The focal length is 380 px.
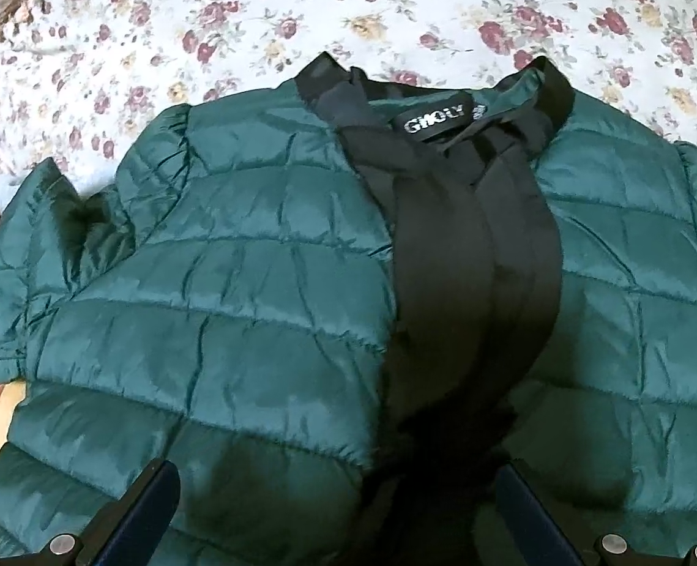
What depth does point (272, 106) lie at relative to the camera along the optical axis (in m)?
0.22

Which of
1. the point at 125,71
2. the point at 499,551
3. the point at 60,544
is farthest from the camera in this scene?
the point at 125,71

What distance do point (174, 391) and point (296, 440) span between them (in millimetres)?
61

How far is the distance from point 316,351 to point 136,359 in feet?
0.29

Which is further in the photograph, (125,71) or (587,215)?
(125,71)

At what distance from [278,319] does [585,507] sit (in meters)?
0.15

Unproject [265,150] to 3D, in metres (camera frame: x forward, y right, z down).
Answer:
(0.222, -0.050, -0.084)

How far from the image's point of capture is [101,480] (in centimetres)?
12.2

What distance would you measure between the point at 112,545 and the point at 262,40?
0.34 metres

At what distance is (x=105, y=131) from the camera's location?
32.7 cm

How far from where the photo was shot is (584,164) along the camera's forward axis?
17.9cm

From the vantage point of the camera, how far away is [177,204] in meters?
0.23

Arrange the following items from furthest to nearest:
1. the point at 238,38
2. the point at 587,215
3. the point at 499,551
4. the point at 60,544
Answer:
1. the point at 238,38
2. the point at 587,215
3. the point at 499,551
4. the point at 60,544

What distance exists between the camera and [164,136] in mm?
233

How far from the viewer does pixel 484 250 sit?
0.16 metres

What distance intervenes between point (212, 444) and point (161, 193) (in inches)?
7.02

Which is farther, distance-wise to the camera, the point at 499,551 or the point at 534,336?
the point at 534,336

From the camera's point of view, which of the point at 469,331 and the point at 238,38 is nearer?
the point at 469,331

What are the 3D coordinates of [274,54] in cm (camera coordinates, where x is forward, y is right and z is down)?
(26.6, -5.6, -19.1)

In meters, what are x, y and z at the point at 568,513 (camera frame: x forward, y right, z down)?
(0.067, 0.055, 0.052)

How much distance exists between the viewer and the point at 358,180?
0.21 metres

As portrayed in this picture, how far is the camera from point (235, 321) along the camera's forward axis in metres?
0.17

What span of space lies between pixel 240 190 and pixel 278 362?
4.45 inches
